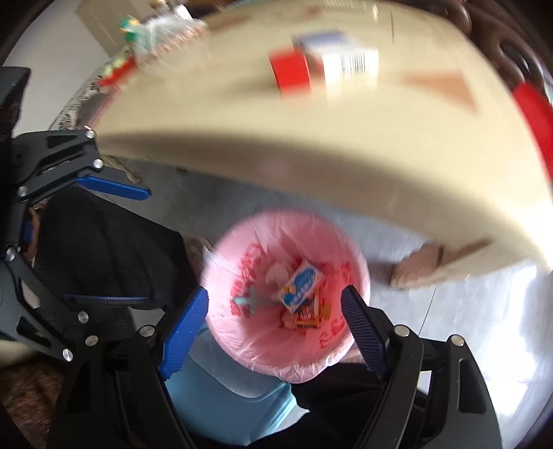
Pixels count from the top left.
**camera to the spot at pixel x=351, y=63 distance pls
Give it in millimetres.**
around 139 mm

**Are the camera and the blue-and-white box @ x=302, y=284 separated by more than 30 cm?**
yes

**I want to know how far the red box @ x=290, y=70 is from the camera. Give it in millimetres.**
around 137 mm

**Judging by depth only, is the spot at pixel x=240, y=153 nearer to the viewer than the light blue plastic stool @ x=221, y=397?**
yes

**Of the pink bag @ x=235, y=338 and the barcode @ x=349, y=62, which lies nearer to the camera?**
the barcode

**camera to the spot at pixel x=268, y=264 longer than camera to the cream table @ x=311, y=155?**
yes

